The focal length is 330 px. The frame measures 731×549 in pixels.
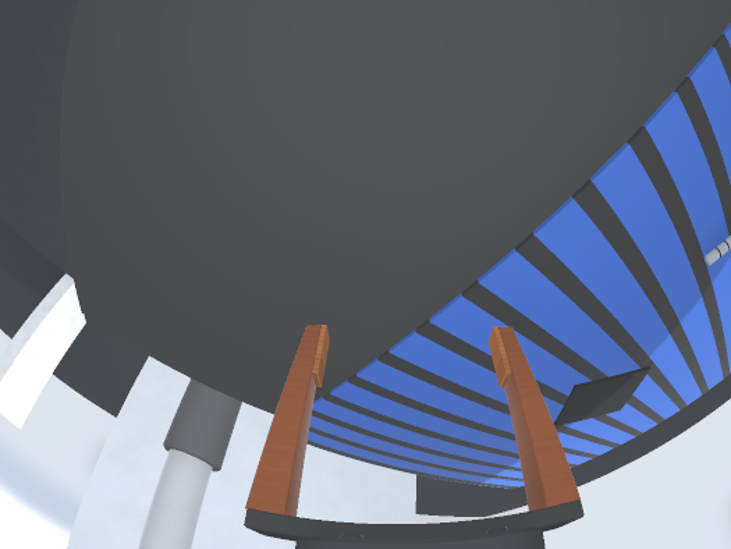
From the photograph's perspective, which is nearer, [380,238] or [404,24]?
[404,24]

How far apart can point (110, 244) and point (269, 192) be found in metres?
0.120

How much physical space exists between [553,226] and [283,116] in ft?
0.379

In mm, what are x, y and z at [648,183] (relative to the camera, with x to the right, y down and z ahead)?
(120, -37, 101)

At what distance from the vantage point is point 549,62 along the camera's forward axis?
8.3 centimetres

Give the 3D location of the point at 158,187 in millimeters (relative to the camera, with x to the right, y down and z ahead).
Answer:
(-98, -39, 131)

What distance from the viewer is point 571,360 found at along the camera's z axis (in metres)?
0.179

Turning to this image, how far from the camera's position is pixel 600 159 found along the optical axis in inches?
4.00

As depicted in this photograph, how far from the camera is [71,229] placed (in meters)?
0.156

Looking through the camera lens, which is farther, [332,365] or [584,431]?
[584,431]

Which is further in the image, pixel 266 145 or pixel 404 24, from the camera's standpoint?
pixel 266 145

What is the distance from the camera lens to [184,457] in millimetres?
353

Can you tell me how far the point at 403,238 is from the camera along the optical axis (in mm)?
136

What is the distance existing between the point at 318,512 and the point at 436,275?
0.565 meters

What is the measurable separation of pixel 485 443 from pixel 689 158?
10.93 inches

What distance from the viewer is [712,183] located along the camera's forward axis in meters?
0.092

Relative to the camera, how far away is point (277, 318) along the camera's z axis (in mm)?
178

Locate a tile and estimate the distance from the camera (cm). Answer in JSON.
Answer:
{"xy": [600, 396], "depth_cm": 20.6}
